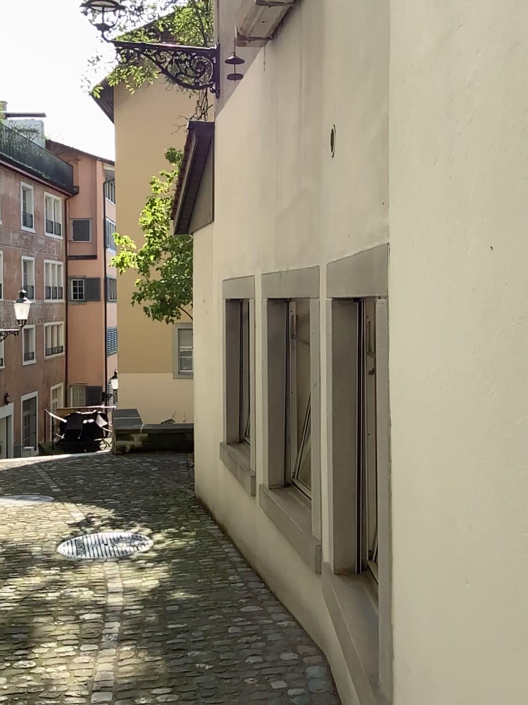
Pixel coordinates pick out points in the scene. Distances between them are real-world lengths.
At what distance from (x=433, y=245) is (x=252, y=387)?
3.34 m

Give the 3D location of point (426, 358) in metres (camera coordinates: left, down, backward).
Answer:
(-0.37, 0.01, -1.75)

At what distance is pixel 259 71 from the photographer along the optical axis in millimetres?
4665

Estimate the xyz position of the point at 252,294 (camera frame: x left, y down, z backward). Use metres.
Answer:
(0.07, -0.38, -4.89)

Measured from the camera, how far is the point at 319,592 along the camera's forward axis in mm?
3309

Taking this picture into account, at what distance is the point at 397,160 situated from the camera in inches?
76.7

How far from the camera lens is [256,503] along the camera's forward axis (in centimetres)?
487

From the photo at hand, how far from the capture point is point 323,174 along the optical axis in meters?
3.29

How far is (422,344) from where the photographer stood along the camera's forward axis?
5.82 ft

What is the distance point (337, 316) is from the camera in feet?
10.8

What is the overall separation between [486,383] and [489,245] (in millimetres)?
244

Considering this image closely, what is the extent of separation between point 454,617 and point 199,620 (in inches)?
108

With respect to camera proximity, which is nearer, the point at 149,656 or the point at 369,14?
the point at 369,14

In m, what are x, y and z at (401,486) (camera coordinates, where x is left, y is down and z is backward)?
(-0.36, 0.35, -2.01)

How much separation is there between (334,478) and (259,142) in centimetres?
230

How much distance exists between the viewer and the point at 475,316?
140 cm

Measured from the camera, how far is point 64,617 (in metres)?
4.14

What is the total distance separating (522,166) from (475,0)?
0.40 meters

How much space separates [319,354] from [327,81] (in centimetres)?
118
